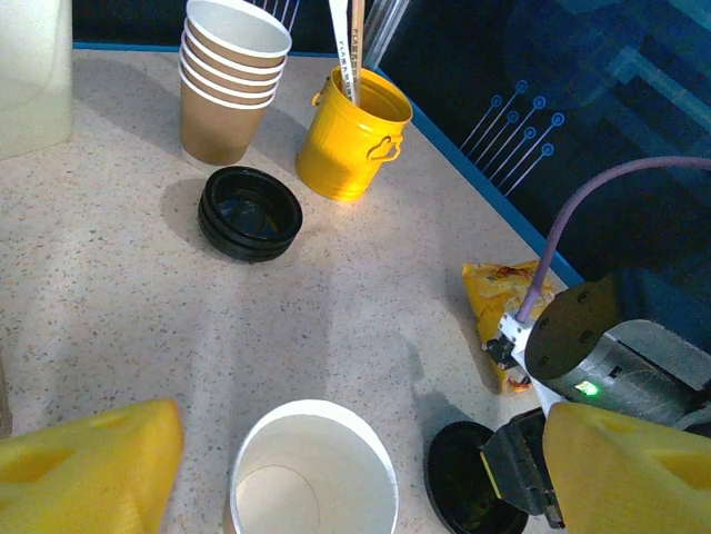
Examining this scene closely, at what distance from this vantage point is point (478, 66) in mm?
666

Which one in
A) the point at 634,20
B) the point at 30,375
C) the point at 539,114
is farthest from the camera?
the point at 539,114

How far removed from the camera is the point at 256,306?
0.369 metres

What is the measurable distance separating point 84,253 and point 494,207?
53.6 cm

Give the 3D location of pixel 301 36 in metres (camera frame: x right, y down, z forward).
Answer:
(-0.086, -0.369, 0.690)

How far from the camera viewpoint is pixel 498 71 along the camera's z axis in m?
0.646

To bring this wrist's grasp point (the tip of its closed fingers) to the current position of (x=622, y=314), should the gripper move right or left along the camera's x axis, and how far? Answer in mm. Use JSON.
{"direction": "right", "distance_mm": 111}

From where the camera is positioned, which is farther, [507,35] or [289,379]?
[507,35]

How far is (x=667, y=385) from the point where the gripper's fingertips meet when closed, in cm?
16.3

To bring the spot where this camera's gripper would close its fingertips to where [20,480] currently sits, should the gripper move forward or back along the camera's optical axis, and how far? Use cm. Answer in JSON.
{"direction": "back", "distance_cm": 2.5}

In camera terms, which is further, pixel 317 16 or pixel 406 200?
pixel 317 16

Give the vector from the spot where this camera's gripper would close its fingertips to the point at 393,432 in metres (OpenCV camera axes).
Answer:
(0.030, 0.100, 0.256)

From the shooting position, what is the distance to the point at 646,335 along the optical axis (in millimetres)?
176

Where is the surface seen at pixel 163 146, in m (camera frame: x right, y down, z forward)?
(-0.195, -0.122, 0.439)

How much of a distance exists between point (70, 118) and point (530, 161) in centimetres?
58.3

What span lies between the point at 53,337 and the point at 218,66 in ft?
0.777

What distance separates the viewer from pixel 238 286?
14.71 inches

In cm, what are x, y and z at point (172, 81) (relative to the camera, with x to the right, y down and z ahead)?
(-21.6, -21.8, 50.8)

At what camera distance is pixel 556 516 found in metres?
0.261

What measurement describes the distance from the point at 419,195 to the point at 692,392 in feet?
1.392

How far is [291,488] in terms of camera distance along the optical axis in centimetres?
29.2

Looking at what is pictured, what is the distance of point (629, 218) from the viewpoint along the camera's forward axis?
0.574 metres

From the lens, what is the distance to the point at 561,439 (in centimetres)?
8.6

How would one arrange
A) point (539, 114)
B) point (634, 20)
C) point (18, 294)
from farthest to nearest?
point (539, 114) → point (634, 20) → point (18, 294)

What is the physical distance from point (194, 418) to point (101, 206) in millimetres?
201

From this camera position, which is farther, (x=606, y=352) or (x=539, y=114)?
(x=539, y=114)

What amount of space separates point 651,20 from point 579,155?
0.168 meters
